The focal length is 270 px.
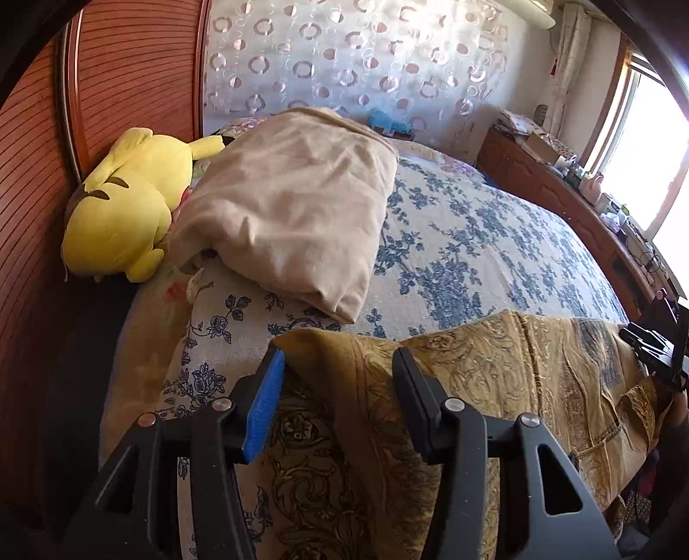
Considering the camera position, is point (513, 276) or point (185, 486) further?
point (513, 276)

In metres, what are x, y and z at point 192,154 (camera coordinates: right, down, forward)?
(-0.356, -0.331, 0.517)

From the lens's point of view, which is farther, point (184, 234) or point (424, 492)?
point (184, 234)

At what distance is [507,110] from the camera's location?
4.899 feet

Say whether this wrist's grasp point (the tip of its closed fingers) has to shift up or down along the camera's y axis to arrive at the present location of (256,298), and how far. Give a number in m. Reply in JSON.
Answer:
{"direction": "up", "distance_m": 0.029}

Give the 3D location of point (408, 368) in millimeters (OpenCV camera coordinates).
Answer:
(27, 30, 95)

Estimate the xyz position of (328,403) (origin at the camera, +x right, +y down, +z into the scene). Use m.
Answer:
(-0.005, 0.056, 0.122)

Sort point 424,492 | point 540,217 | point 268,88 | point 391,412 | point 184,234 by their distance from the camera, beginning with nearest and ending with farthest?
point 424,492 < point 391,412 < point 184,234 < point 540,217 < point 268,88

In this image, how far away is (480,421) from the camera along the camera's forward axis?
0.211 feet

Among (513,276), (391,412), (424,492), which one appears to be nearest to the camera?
(424,492)

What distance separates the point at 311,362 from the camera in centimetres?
12.4

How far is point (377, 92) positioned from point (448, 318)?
6.461ft

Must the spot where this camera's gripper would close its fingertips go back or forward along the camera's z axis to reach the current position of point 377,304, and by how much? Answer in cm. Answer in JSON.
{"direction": "forward", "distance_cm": 4.8}

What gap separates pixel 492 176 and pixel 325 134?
2089 mm

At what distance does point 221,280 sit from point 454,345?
15.1 cm

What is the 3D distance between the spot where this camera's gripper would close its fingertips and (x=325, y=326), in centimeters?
3.4

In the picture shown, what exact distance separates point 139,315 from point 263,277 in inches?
15.35

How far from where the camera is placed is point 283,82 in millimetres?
1408

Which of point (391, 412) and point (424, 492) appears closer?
point (424, 492)

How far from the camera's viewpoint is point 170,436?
6.1 cm

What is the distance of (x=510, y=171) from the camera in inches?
60.10

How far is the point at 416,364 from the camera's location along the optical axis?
0.319ft

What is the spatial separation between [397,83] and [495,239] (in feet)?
6.121

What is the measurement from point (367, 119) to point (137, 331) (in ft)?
6.420

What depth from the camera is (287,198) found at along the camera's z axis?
0.172m

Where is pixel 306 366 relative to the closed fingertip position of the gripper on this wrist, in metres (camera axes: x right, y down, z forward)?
(-0.015, 0.003, -0.006)

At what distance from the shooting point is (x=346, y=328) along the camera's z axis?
6.40 inches
